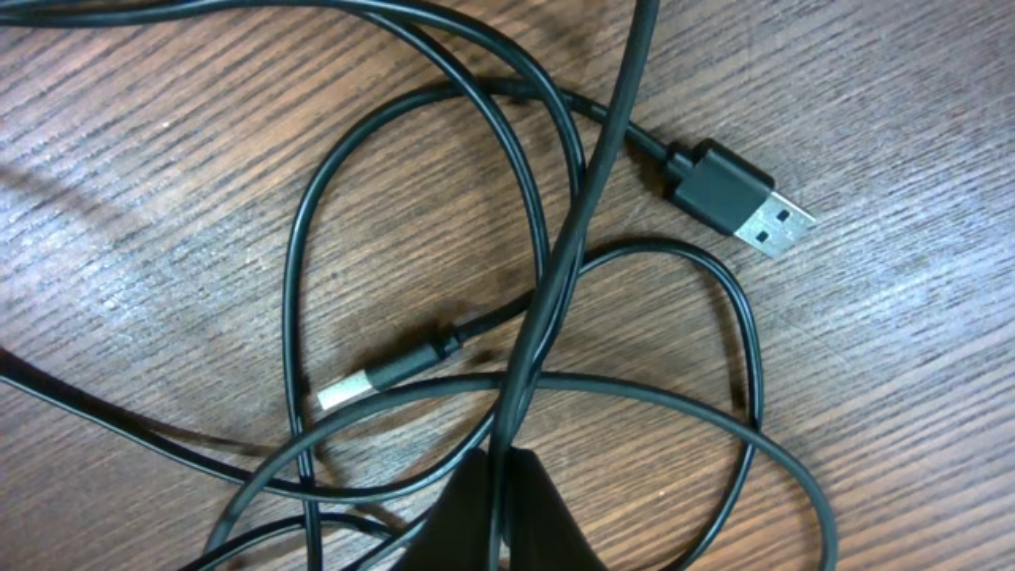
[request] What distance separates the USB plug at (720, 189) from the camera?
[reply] 10.5 cm
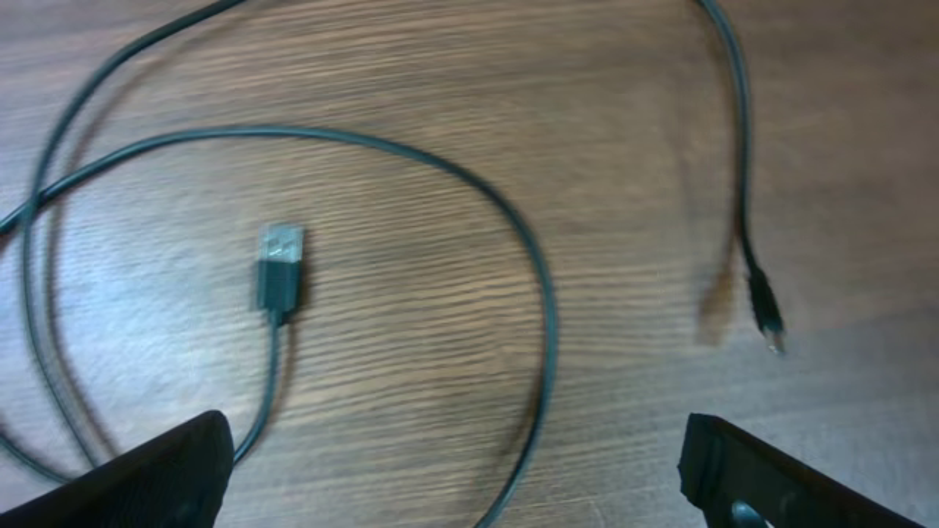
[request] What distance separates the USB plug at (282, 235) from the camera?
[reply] 16.9 cm
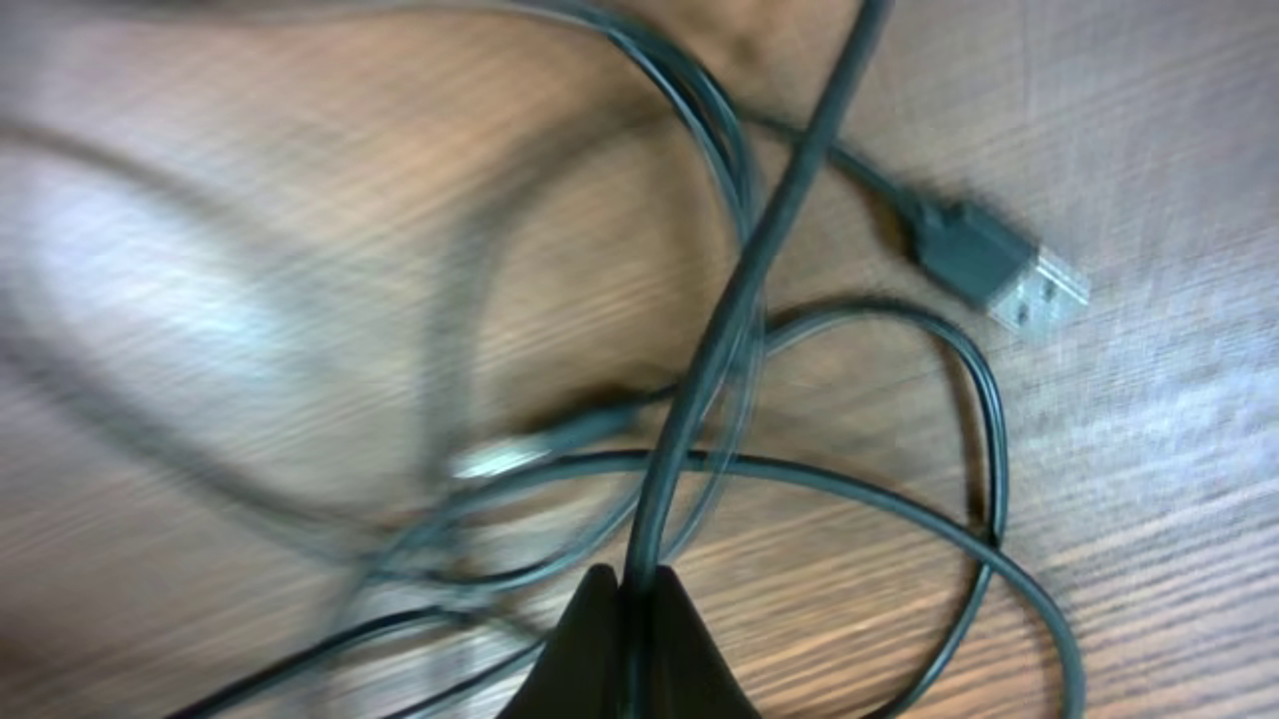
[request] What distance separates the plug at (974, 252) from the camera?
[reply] 11.3 cm
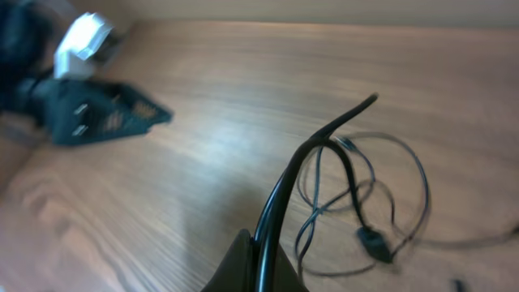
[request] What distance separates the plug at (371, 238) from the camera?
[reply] 35.5 cm
